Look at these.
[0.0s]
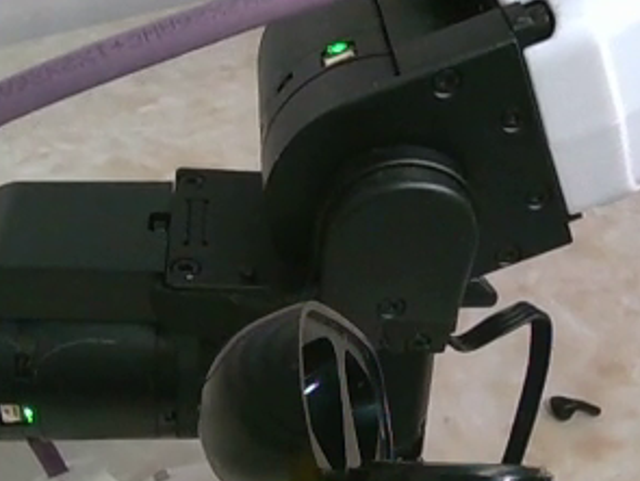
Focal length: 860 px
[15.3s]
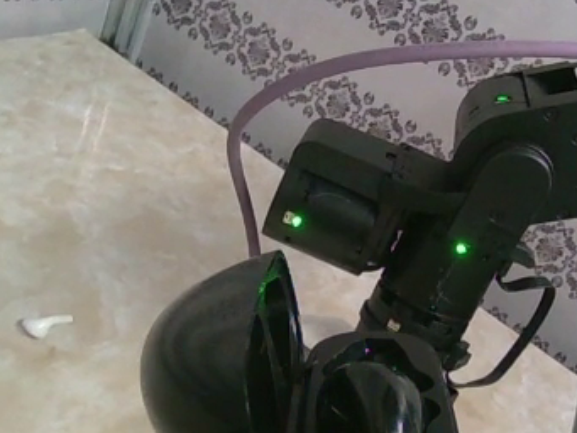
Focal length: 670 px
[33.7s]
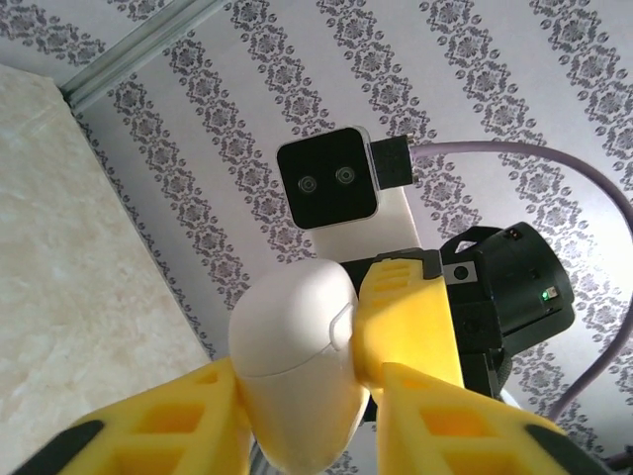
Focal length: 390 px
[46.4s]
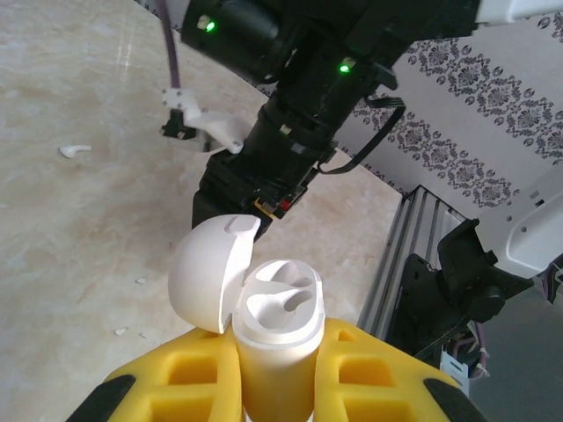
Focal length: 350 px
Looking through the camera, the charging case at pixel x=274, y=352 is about 69 millimetres away.
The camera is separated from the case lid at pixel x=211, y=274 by 69 millimetres.
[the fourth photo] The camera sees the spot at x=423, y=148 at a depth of 656 millimetres.
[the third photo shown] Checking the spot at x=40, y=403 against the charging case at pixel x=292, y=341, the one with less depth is the charging case at pixel x=292, y=341.
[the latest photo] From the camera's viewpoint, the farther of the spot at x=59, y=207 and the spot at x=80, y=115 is the spot at x=80, y=115.
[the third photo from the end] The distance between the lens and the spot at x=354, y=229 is 340 millimetres.
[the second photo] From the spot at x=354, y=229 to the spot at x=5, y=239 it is 295 millimetres.
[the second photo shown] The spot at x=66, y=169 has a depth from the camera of 612 millimetres.
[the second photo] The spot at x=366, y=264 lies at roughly 349 millimetres from the camera.
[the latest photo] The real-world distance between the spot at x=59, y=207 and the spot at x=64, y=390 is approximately 172 millimetres.
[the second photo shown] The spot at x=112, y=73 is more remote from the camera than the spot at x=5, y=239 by 279 millimetres.
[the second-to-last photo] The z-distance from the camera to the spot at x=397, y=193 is 189 millimetres.
